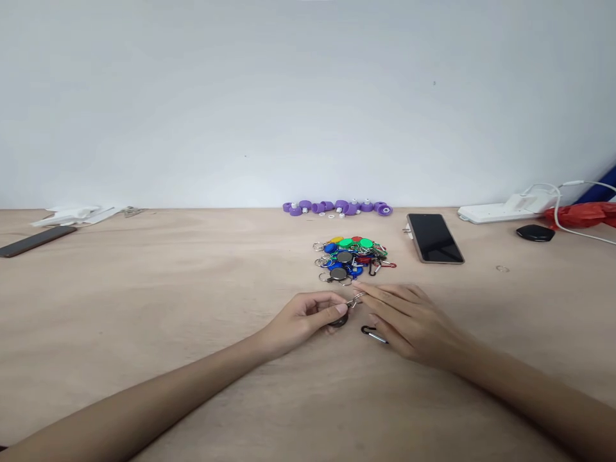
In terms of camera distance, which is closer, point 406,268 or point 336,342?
point 336,342

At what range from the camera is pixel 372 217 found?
1.848 ft

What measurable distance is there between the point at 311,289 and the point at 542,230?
0.54 m

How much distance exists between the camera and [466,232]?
0.46 meters

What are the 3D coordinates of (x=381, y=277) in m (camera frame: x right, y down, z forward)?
(0.136, 0.113, 0.359)

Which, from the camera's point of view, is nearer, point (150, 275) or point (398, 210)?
point (150, 275)

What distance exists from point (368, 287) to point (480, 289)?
0.22 m

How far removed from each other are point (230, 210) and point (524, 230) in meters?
0.81

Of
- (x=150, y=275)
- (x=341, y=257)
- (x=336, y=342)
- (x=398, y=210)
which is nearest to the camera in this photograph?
(x=336, y=342)

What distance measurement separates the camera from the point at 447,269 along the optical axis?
1.199ft

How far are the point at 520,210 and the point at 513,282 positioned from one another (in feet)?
1.03

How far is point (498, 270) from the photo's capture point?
1.170ft

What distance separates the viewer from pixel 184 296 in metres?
0.36

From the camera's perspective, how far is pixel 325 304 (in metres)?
0.28

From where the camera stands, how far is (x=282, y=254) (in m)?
0.44

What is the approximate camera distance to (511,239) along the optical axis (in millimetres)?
425

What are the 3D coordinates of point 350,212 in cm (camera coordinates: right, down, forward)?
(12.0, -7.1, 55.5)

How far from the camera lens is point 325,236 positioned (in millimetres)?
484

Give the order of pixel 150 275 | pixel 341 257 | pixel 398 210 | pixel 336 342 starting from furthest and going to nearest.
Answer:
pixel 398 210 → pixel 150 275 → pixel 341 257 → pixel 336 342

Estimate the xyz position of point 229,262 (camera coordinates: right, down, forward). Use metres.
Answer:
(-0.165, 0.087, 0.426)

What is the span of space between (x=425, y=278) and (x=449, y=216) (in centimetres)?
30.6

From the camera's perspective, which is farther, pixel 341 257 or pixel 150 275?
pixel 150 275

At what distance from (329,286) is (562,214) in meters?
0.56
